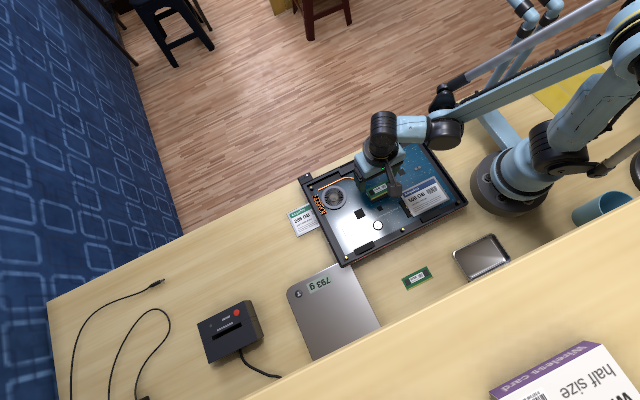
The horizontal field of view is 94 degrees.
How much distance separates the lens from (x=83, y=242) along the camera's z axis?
101.3 cm

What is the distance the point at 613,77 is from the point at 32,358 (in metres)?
1.204

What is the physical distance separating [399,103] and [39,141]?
67.41 inches

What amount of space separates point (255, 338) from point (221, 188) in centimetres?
129.1

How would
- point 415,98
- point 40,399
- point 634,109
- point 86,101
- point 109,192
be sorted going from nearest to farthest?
1. point 40,399
2. point 634,109
3. point 109,192
4. point 86,101
5. point 415,98

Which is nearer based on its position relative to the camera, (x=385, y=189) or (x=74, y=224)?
(x=385, y=189)

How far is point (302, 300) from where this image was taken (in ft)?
2.279

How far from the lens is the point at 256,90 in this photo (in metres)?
1.989

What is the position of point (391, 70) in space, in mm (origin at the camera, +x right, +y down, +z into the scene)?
(459, -831, 1906)

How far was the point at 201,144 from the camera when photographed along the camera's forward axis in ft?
6.278

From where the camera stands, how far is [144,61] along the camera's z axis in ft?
7.193

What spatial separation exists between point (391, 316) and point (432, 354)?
0.450 m

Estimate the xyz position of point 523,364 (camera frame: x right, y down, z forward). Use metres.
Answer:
(0.167, 0.135, 0.243)

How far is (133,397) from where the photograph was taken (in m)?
0.693

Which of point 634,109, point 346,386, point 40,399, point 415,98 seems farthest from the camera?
point 415,98

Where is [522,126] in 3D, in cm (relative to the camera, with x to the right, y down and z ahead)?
(52.9, -19.2, 77.6)

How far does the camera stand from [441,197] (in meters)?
0.713

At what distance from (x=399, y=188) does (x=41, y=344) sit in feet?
3.093

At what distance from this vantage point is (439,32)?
1.949 m

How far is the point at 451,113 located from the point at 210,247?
640mm

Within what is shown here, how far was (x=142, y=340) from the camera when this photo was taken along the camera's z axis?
2.394 ft

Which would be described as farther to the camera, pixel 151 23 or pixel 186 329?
pixel 151 23

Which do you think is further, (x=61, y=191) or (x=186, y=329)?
(x=61, y=191)
